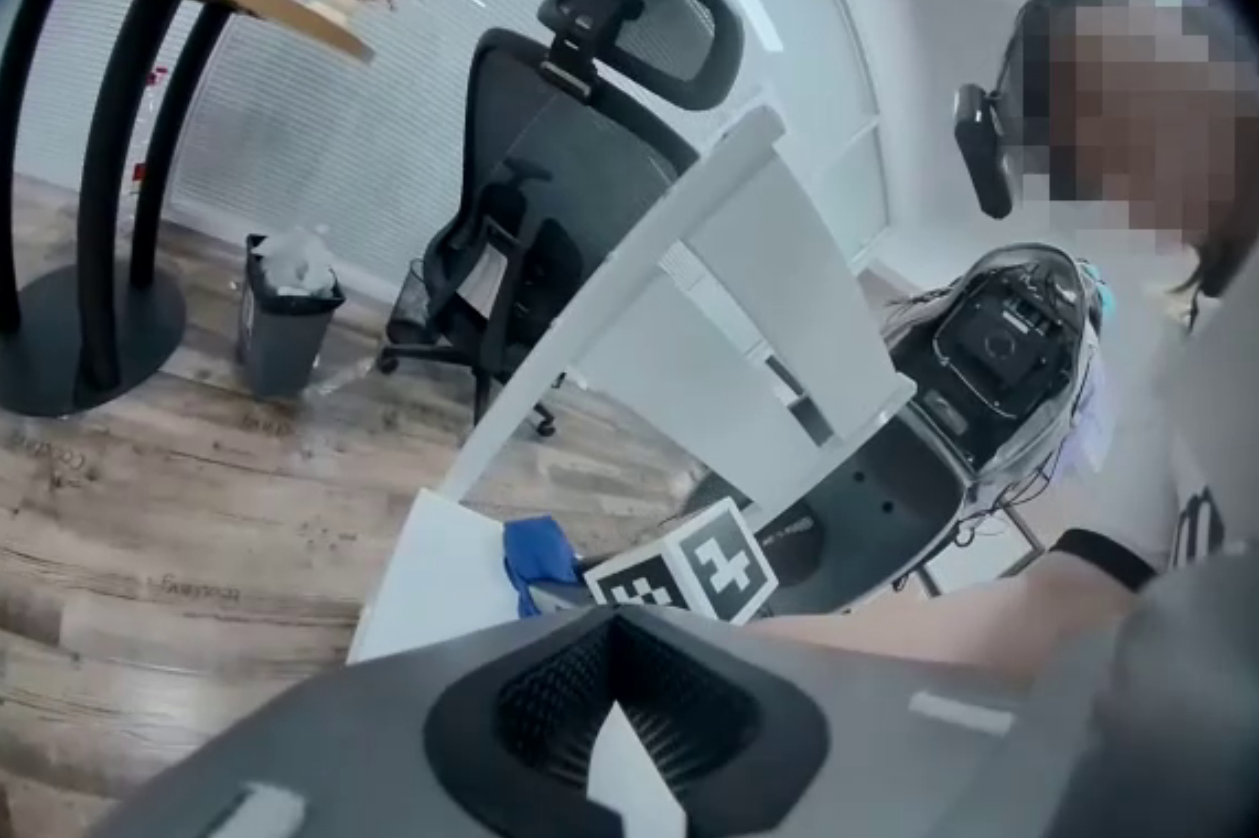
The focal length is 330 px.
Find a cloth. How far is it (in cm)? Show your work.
Position in the image: (543, 554)
Opposite edges: (506, 573), (573, 551)
Apparent span = sqrt((573 - 506)**2 + (573 - 551)**2) = 71 px
Physical span ~ 6.7 cm
Distance = focal length * physical span / apparent span = 330 * 6.7 / 71 = 31.1 cm
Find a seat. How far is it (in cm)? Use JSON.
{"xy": [426, 581], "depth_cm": 24.8}
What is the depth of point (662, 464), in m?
1.987
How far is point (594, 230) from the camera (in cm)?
54.7
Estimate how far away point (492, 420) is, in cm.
27.8
